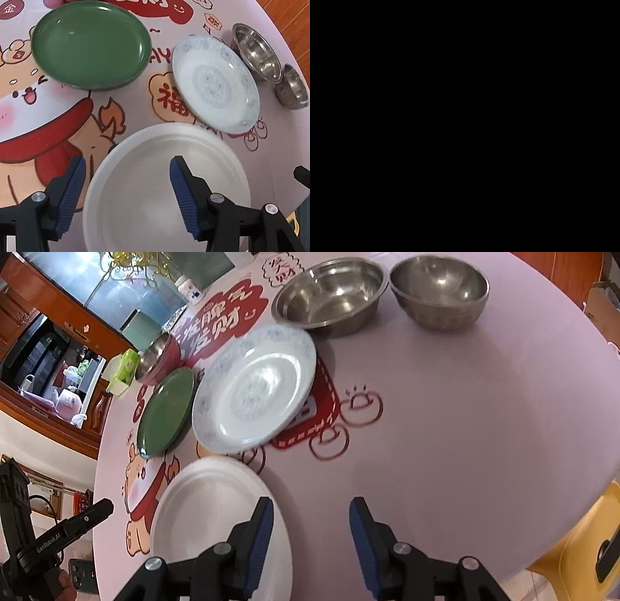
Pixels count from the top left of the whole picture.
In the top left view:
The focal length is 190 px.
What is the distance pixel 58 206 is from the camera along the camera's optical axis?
7.1 cm

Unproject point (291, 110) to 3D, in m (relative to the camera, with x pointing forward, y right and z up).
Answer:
(0.408, 0.357, 0.032)

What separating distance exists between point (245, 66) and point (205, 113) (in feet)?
0.465

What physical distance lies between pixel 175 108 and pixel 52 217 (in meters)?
0.227

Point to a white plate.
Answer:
(167, 209)

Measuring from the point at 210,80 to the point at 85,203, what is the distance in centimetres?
25.8

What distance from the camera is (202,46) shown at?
1.029ft

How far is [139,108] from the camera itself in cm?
25.1

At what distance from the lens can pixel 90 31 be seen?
25.4 centimetres

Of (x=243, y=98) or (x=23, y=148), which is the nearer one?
(x=23, y=148)

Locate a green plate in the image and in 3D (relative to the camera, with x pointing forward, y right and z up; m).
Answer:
(92, 49), at (0.246, -0.086, 0.107)

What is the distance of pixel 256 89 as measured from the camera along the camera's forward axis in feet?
1.030

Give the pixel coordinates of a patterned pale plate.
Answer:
(216, 83)

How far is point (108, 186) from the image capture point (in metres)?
0.189

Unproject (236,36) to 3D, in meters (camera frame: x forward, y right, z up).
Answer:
(0.353, 0.180, 0.183)

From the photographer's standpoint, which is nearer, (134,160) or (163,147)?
(134,160)

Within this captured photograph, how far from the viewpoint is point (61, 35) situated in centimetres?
23.3

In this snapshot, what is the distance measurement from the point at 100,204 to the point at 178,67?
0.220m

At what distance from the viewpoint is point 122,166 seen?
20.3cm

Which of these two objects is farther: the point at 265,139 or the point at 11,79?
the point at 265,139
